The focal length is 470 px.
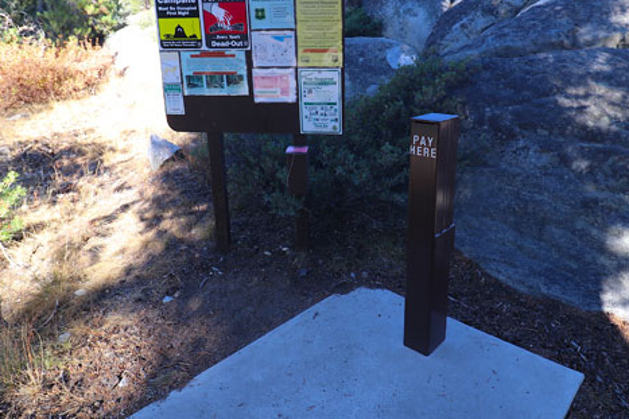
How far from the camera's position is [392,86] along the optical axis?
5.01 m

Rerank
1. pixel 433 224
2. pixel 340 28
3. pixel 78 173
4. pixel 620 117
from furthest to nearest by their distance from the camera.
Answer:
1. pixel 78 173
2. pixel 620 117
3. pixel 340 28
4. pixel 433 224

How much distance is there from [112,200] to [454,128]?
15.1 ft

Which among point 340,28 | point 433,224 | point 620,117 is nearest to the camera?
point 433,224

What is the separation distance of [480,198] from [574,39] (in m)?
2.65

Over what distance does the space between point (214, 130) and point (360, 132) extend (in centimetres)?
158

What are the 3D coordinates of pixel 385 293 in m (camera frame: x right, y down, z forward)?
(0.58, 0.66, 3.76)

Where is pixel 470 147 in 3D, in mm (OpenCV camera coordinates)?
(1538, -610, 4464)

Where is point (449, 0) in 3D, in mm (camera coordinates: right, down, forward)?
(3529, -5453, 11652)

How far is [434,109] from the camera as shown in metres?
4.78

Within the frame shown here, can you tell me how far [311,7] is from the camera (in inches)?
138

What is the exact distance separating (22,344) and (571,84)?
17.0 ft

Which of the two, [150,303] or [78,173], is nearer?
[150,303]

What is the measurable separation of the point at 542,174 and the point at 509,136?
0.51 m

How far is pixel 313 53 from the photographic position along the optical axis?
11.9 feet

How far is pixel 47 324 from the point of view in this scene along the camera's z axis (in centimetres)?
364

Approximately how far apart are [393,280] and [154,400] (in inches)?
77.5

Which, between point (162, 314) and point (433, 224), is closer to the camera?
point (433, 224)

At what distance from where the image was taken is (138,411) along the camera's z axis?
2833 millimetres

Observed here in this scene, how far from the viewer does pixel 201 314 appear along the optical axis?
3.67 meters

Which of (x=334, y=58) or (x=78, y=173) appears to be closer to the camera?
(x=334, y=58)

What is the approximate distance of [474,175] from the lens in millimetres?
4490

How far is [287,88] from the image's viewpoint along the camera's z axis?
3.74 metres
